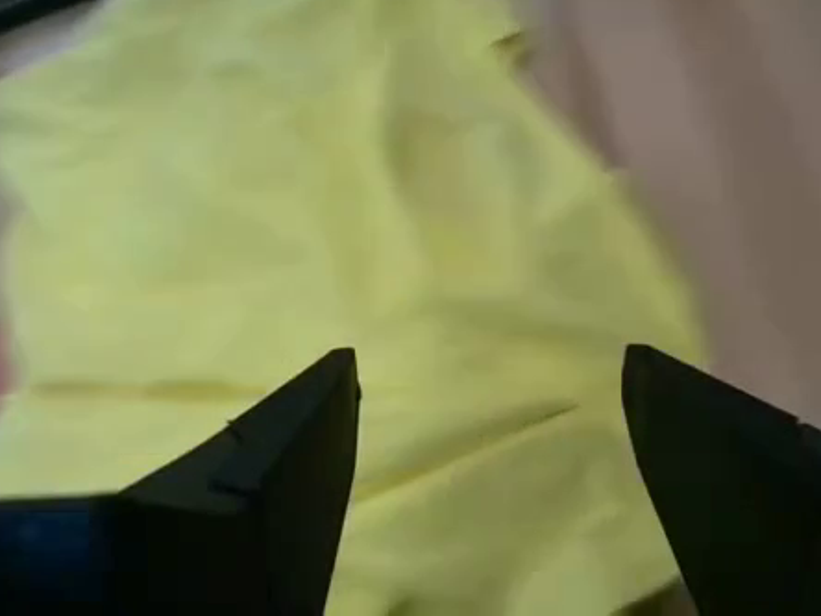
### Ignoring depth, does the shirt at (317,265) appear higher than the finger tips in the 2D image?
Yes.

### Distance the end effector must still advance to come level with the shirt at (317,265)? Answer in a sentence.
The axial distance from the jaws to the shirt at (317,265) is 20.5 cm.

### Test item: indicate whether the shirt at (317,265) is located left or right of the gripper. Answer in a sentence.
With respect to the fingers, the shirt at (317,265) is located on the left.

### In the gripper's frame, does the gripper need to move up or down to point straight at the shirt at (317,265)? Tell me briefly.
It's down in the gripper's frame.

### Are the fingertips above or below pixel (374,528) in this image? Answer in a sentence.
The fingertips appear above pixel (374,528) in the image.

